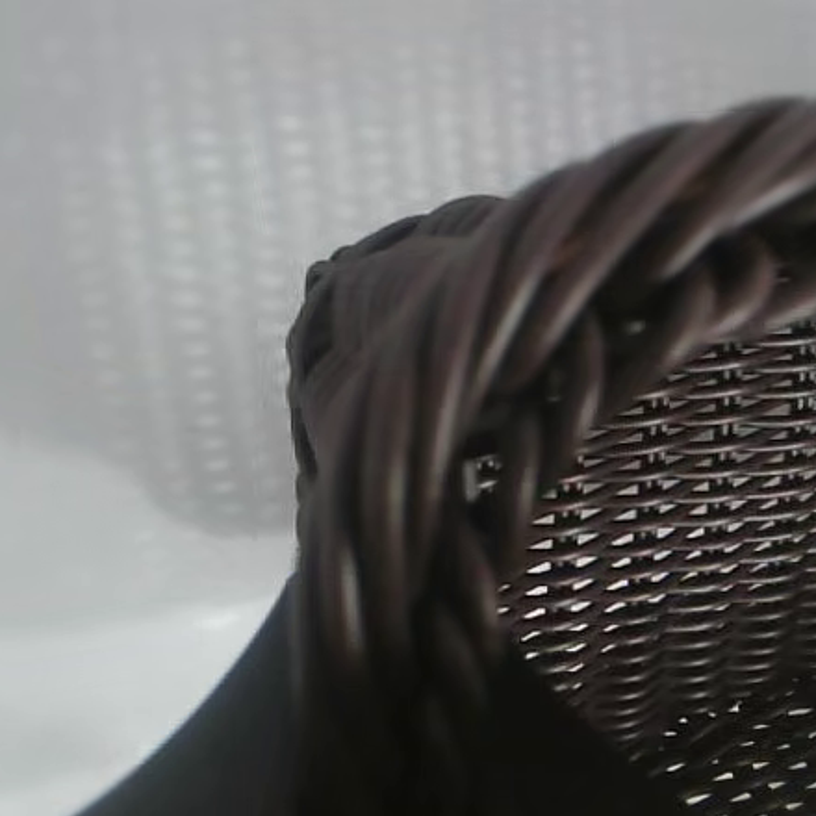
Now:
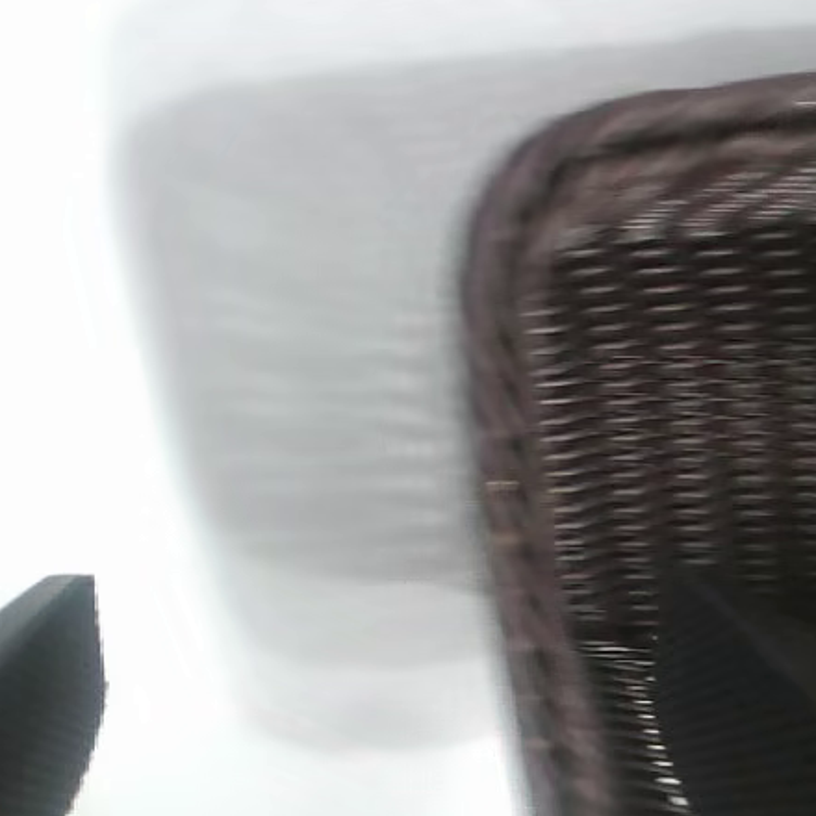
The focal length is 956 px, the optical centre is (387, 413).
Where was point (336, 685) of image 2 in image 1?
[5, 701]
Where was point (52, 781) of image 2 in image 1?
on the gripper
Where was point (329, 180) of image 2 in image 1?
[193, 97]
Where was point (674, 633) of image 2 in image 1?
on the gripper
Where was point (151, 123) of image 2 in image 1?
out of view
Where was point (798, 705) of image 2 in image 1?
on the gripper
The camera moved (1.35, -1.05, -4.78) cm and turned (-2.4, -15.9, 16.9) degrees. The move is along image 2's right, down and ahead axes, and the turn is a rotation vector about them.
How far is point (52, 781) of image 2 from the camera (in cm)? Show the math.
Same point in image 1: it moves with the camera, so can't triangulate
Depth: about 10.6 cm
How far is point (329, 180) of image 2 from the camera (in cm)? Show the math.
Same point in image 1: (193, 97)
Lens distortion: small
Corrected for the turn = (193, 97) rotated by (2.4, 15.9, -16.9) degrees = (369, 93)
Parallax in y = 93 - 180 = -87 px
Pixels from centre = 93 - 413 = -320 px
Depth = (focal length * move down - pixels from centre * move ahead) / parallax = (956 * (-1.05) - (-320) * (-4.78)) / (-87) = (-1003.8 - 1529.6) / (-87) = -2533.4 / (-87) = 29.1 cm
